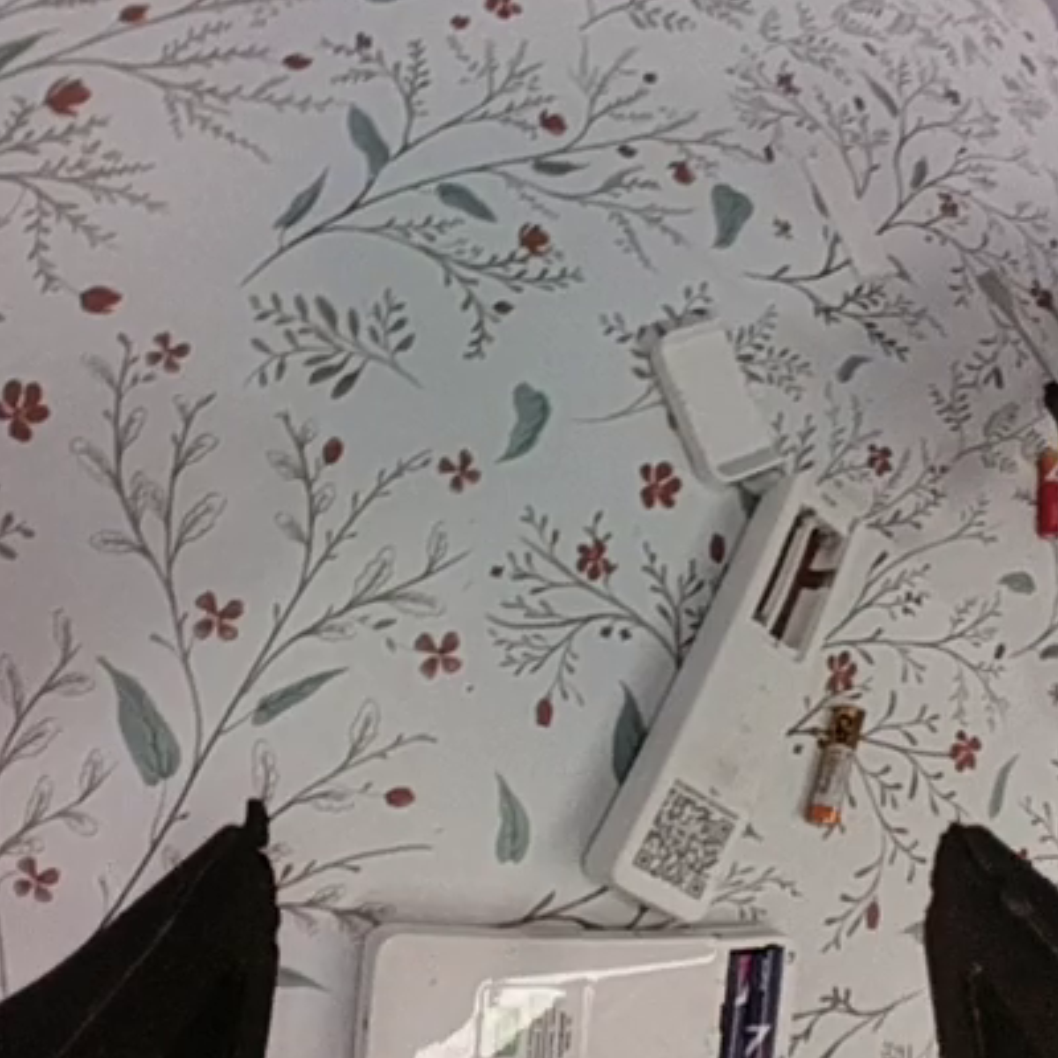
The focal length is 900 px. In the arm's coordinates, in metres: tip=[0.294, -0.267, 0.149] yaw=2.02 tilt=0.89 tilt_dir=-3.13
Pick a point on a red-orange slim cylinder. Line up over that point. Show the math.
Red-orange slim cylinder: at (1051, 495)
Going straight down, the gripper lands at: (342, 788)
Offset right in the picture ≈ 0.309 m
Offset up in the picture ≈ 0.113 m
Picture right, in the arm's axes = (cos(yaw), sin(yaw)) = (cos(2.02), sin(2.02)) = (-0.434, 0.901)
Picture up, in the arm's axes = (-sin(yaw), cos(yaw)) = (-0.901, -0.434)
Move = offset right × picture right + offset up × picture up = 0.309 × (-0.434, 0.901) + 0.113 × (-0.901, -0.434) = (-0.236, 0.229) m
Goal = tip + move = (0.294, -0.267) + (-0.236, 0.229) = (0.058, -0.038) m
Distance to move = √((-0.236)² + 0.229²) = 0.329 m
Lined up before the move (within 0.02 m)? 0.329 ≥ 0.02, so no
